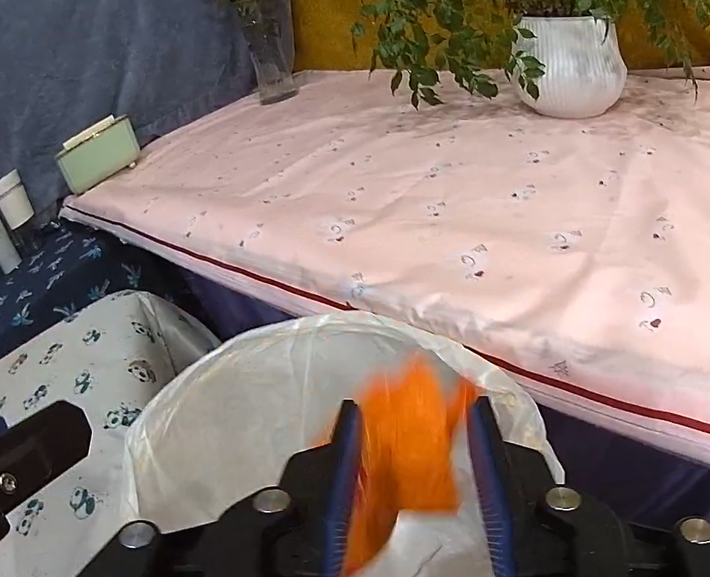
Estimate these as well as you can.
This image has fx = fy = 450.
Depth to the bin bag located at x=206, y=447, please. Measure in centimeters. 30.1
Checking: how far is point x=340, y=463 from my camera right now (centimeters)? 9.4
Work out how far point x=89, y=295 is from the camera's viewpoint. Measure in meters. 0.752
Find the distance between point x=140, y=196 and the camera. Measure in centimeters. 63.1
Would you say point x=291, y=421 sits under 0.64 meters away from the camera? yes
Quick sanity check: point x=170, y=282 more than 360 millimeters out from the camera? yes
